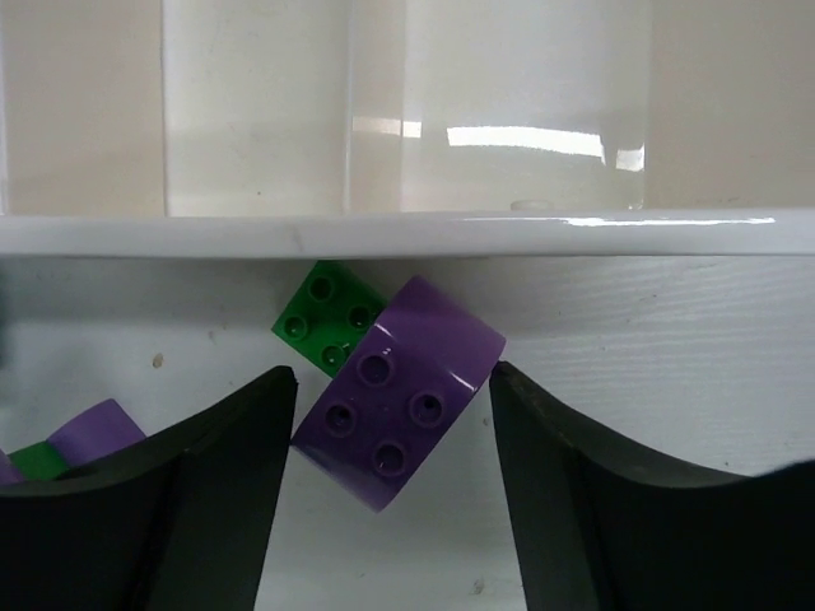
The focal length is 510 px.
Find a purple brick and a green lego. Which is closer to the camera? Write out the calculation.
Purple brick: at (425, 357), depth ≈ 12.9 cm
Green lego: at (333, 311), depth ≈ 16.9 cm
Depths: 12.9 < 16.9
Closer to the camera: purple brick
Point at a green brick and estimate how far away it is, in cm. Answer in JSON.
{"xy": [38, 461], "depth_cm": 16.5}
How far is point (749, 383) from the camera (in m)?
0.162
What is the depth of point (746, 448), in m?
0.163
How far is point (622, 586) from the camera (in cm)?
6.2
